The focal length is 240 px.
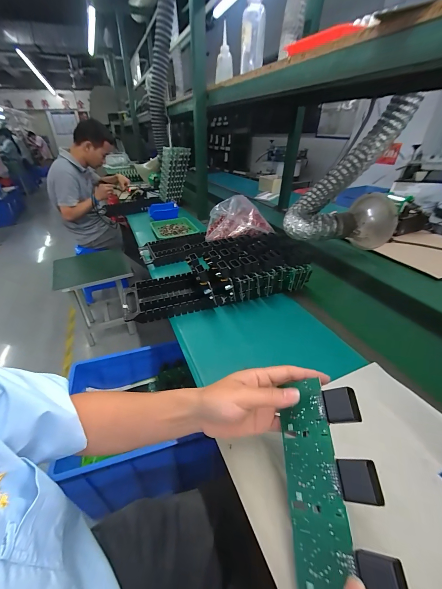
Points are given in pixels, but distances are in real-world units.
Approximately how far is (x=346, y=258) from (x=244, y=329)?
1.670 feet

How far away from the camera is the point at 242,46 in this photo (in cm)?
76.4

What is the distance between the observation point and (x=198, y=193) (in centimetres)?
164.6

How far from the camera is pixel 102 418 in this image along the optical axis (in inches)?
13.11

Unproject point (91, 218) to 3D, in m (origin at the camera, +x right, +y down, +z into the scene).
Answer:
(-0.874, -0.504, 1.595)

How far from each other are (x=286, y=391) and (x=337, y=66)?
60.1 cm

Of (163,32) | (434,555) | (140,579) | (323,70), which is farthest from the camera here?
(163,32)

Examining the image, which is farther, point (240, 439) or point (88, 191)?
point (88, 191)

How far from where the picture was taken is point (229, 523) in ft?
1.614

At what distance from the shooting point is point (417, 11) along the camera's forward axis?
33.1cm

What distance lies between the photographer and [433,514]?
0.279 m

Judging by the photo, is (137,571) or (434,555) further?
(137,571)

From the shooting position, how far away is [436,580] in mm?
239

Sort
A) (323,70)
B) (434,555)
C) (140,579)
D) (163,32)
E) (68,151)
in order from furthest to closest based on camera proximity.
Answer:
(68,151) → (163,32) → (323,70) → (140,579) → (434,555)

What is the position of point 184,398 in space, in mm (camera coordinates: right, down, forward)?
(-48, 133, 304)

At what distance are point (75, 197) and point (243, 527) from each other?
5.505 feet

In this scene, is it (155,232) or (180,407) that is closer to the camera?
(180,407)

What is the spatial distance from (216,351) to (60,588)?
37.3 cm

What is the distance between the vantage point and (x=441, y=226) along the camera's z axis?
5.922 ft

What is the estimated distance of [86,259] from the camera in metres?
1.480

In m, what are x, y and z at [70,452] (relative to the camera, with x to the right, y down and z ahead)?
(-0.204, 0.213, 0.311)

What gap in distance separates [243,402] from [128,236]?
5.998 feet

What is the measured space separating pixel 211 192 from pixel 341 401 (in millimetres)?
1654
